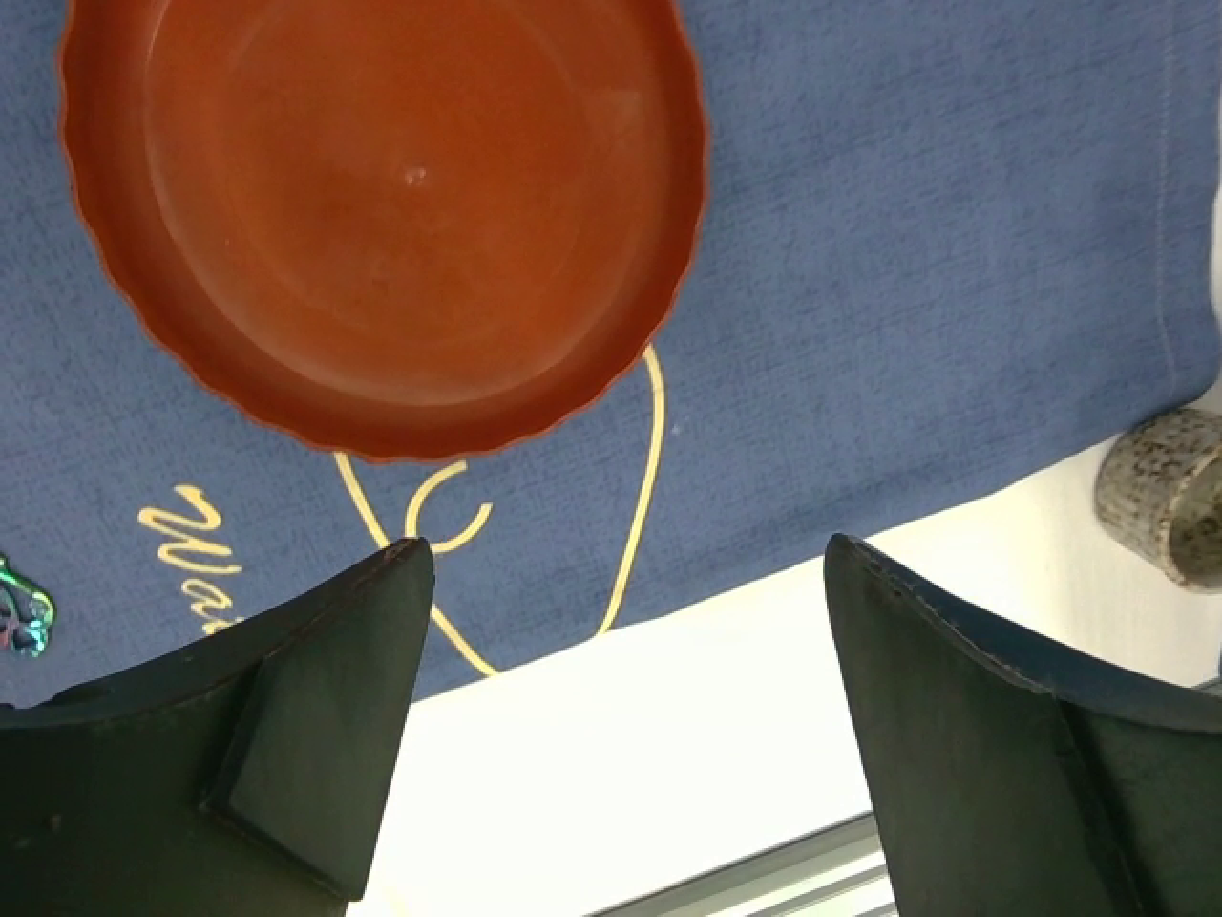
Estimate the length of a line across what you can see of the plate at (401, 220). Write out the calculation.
Actual span ≈ 17.0 cm
Edges: (90, 230), (697, 230)
Span in pixels = 697 - 90 = 607 px
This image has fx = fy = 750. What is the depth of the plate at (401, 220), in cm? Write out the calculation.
Distance from the camera = focal length · actual span / span in pixels = 750 · 17.0 / 607 = 21.0 cm
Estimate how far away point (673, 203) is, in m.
0.231
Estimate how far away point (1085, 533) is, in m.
0.328
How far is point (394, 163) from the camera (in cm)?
22.3
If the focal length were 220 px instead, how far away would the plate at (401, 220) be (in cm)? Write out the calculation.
Distance from the camera = focal length · actual span / span in pixels = 220 · 17.0 / 607 = 6.2 cm
